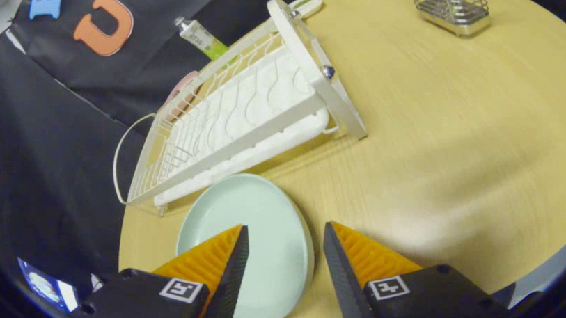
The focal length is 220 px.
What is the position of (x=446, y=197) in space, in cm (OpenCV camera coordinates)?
(11.3, 3.4, 12.3)

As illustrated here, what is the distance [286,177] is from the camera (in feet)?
0.757

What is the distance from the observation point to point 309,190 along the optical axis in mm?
205

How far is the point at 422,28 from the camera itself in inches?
7.68

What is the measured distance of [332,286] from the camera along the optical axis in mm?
144

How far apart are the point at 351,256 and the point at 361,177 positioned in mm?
90

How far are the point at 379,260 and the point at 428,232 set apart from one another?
2.28 inches

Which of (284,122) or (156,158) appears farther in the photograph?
(156,158)

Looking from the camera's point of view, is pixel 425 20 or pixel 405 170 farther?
pixel 425 20

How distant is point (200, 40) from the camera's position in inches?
18.08

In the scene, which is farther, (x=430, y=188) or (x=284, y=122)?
(x=284, y=122)

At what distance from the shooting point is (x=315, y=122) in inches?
7.65

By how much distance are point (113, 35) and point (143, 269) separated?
906 mm

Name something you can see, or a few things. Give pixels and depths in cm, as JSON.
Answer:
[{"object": "tube", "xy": [201, 37], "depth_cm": 45.5}, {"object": "white dish rack", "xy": [246, 113], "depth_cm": 34.3}, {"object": "pale green plate", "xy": [266, 238], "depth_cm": 20.2}, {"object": "wooden table", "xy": [461, 147], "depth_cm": 12.8}]

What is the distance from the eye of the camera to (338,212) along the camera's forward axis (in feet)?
0.576

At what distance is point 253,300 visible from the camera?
17.3cm

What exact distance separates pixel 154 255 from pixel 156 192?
182mm

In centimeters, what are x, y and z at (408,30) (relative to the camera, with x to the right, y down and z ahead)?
(16.3, -18.5, 20.9)
